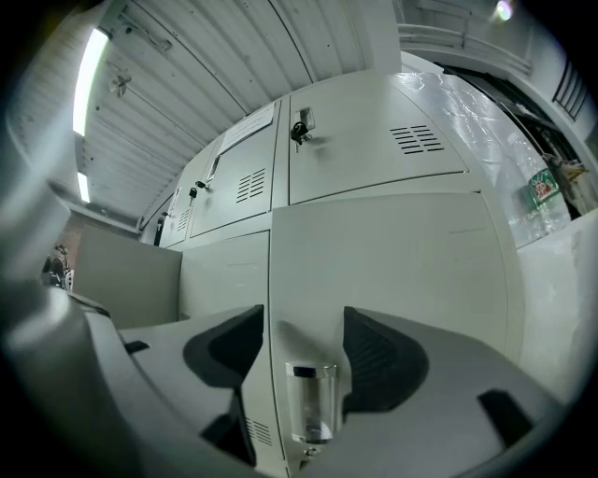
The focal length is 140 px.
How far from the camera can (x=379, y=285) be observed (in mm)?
128

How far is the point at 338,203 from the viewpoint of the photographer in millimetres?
170

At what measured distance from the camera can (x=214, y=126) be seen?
1193 mm

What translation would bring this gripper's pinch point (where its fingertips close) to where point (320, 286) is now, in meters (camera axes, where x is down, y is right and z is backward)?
(-0.001, 0.027, -0.046)

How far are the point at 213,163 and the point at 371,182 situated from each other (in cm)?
45.3

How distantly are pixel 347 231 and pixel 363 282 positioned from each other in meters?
0.060

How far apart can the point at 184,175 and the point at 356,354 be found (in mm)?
804

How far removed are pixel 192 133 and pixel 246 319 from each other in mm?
2158

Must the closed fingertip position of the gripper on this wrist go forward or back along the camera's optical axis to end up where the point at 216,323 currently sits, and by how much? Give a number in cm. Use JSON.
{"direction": "back", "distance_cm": 5.1}

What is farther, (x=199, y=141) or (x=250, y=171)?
(x=199, y=141)

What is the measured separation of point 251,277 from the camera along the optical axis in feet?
0.631

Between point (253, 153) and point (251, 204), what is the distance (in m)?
0.148

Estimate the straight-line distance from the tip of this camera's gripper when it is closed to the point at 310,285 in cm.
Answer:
5.3

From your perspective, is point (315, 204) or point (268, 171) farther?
point (268, 171)

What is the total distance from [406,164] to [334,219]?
123 millimetres

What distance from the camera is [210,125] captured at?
46.06 inches

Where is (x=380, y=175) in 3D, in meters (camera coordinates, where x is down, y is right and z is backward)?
(-0.082, 0.100, -0.158)

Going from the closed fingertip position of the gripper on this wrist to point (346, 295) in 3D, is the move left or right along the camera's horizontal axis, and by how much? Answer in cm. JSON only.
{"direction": "right", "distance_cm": 5.3}

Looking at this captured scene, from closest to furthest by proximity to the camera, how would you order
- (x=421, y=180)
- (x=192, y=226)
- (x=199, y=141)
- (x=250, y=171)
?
(x=421, y=180)
(x=250, y=171)
(x=192, y=226)
(x=199, y=141)

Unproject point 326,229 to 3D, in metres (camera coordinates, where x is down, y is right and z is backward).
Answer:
(-0.012, 0.029, -0.168)

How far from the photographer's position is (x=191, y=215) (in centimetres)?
34.0

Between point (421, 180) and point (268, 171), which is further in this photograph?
point (268, 171)

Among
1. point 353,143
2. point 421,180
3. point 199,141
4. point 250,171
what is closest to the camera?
point 421,180

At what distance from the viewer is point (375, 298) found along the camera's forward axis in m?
0.126

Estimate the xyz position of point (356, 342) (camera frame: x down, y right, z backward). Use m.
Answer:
(0.068, 0.036, -0.078)

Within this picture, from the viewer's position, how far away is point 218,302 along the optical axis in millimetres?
208

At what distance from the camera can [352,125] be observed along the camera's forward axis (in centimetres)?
19.7
